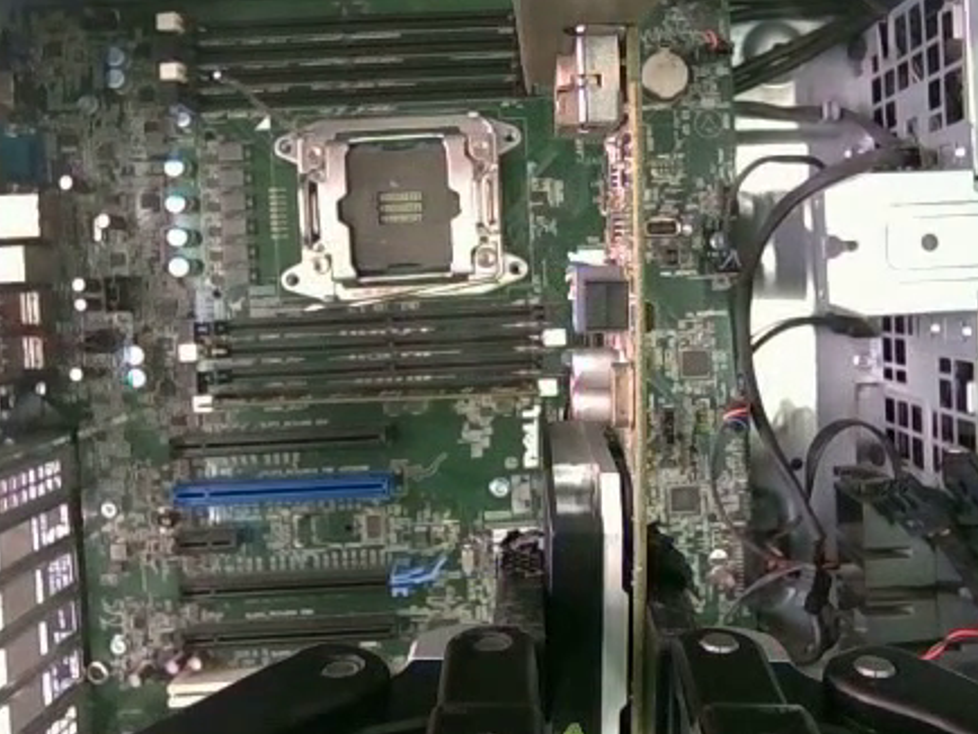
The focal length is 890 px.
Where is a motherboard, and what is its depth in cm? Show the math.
Pixel: (339, 271)
Edge pixels: (55, 380), (725, 317)
Size in the image = √((725 - 55)² + (380 - 317)²) = 673 px
Real size ≈ 28.4 cm
Depth = focal length × real size / size in the image = 890 × 28.4 / 673 = 37.6 cm
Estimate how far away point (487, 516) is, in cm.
37.9
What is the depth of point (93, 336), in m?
0.37
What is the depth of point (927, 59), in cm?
33.5
